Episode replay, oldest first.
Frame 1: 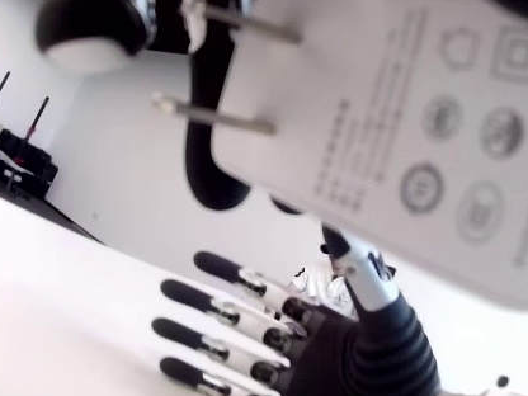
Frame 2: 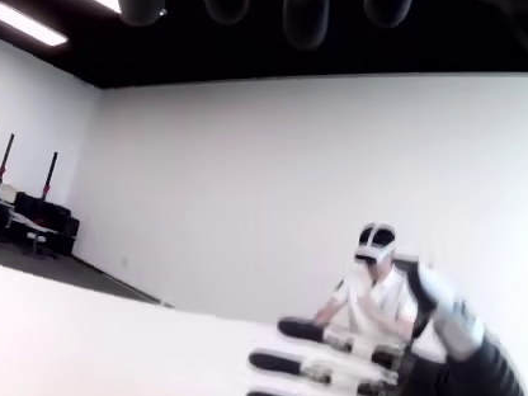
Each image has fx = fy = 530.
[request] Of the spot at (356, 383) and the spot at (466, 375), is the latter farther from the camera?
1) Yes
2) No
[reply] 2
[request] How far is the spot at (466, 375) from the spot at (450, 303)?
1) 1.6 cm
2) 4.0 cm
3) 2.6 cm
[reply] 2
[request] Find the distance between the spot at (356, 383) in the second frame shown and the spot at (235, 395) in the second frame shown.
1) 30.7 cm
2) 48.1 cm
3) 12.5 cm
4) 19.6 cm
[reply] 3
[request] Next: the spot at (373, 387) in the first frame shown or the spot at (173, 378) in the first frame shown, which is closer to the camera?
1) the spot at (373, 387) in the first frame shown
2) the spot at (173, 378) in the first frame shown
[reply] 1
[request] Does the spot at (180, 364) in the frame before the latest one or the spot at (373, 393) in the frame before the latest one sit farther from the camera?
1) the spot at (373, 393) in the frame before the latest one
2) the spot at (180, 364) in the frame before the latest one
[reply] 2
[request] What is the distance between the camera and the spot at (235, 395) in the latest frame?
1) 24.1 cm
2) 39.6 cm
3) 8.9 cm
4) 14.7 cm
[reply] 2
